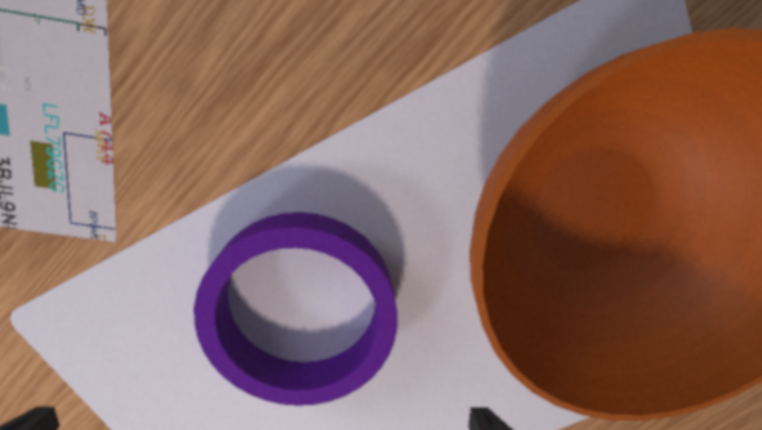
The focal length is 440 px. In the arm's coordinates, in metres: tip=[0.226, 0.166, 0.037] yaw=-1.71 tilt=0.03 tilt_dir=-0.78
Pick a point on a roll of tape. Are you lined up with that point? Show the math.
Roll of tape: at (276, 370)
Going straight down, the gripper lands at: (312, 233)
Gap right in the picture ≈ -0.022 m
Gap up in the picture ≈ -0.080 m
Picture right, in the arm's axes = (cos(yaw), sin(yaw)) = (cos(-1.71), sin(-1.71)) = (-0.139, -0.990)
Picture up, in the arm's axes = (-sin(yaw), cos(yaw)) = (0.990, -0.139)
Move = gap right × picture right + gap up × picture up = -0.022 × (-0.139, -0.990) + (-0.080) × (0.990, -0.139) = (-0.076, 0.033) m
Goal = tip + move = (0.226, 0.166) + (-0.076, 0.033) = (0.150, 0.199) m
Length of the move = √((-0.076)² + 0.033²) = 0.083 m
Lined up (within 0.02 m)? 0.083 ≥ 0.02, so no
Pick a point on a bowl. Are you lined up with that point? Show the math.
Bowl: at (649, 231)
Going straight down, the gripper lands at: (312, 233)
Gap right in the picture ≈ 0.163 m
Gap up in the picture ≈ -0.004 m
Picture right, in the arm's axes = (cos(yaw), sin(yaw)) = (cos(-1.71), sin(-1.71)) = (-0.139, -0.990)
Picture up, in the arm's axes = (-sin(yaw), cos(yaw)) = (0.990, -0.139)
Move = gap right × picture right + gap up × picture up = 0.163 × (-0.139, -0.990) + (-0.004) × (0.990, -0.139) = (-0.027, -0.161) m
Goal = tip + move = (0.226, 0.166) + (-0.027, -0.161) = (0.199, 0.005) m
Length of the move = √((-0.027)² + (-0.161)²) = 0.163 m
Lined up (within 0.02 m)? 0.163 ≥ 0.02, so no
